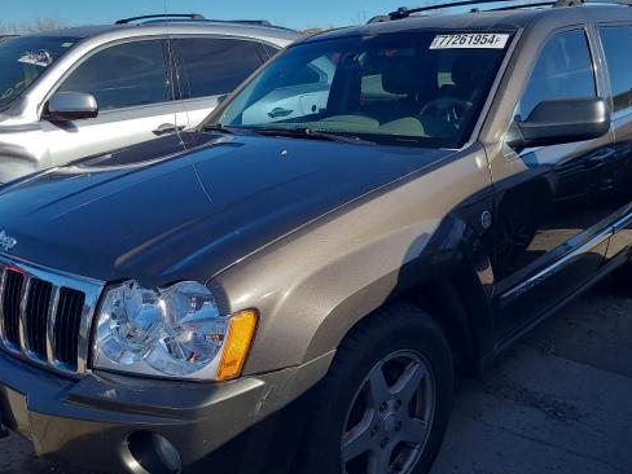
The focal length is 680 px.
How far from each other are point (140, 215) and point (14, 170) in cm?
260

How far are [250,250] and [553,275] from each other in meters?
1.82

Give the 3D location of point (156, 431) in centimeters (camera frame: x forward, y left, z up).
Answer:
(186, 44, -53)

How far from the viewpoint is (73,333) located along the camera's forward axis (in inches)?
80.4

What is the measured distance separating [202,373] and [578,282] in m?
2.38

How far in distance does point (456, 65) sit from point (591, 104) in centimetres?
64

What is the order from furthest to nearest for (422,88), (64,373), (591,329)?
1. (591,329)
2. (422,88)
3. (64,373)

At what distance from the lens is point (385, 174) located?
250 cm

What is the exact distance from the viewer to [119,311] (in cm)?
198

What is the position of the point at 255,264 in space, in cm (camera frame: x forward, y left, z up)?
(196, 17, -8)

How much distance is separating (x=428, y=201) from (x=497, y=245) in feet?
1.58

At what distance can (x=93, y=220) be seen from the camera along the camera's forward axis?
231 cm

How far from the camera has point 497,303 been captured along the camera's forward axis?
2.82 meters

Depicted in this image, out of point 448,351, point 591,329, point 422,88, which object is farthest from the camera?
point 591,329

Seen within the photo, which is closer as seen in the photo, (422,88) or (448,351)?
(448,351)

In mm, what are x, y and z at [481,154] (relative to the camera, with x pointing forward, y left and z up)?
(2710, -656, 326)

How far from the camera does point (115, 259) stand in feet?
6.69

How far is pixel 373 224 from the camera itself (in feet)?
7.40

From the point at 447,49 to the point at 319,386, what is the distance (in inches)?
72.1

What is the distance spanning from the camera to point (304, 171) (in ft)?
8.47

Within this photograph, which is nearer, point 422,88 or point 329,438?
point 329,438

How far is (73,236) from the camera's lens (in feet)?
7.26
